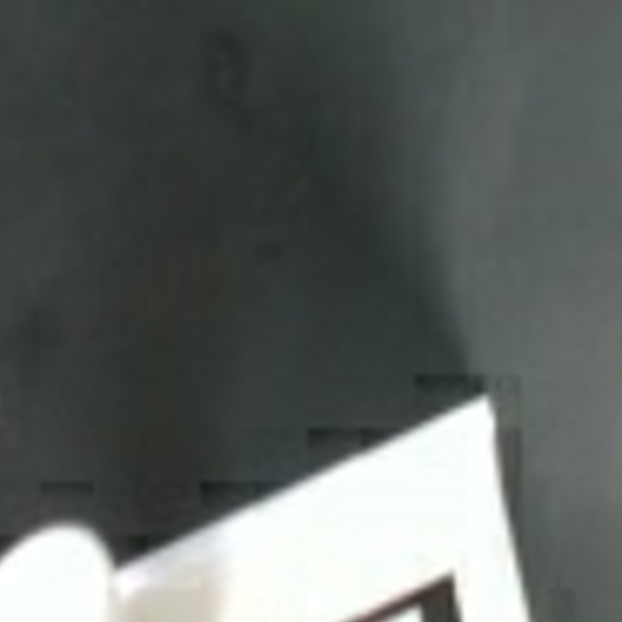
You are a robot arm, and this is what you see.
Camera distance of point <411, 264>? Say it as you would aloud. Answer: fifteen centimetres
What's the range from the camera to point <284, 464>? Say it as you would aloud. Answer: fifteen centimetres
Can you tell how far point <210, 411> is from the camera? Say it as you would aloud. Answer: fifteen centimetres
Not the pixel distance, the real one: how far is point <411, 264> from point <157, 504>? Say it as you would aloud. Answer: four centimetres
distance camera point <83, 10>
Say it as you would aloud. Answer: fourteen centimetres
Tell me how far into the scene point <157, 504> sits, measured from the camera. Say it as you would aloud. Answer: fifteen centimetres
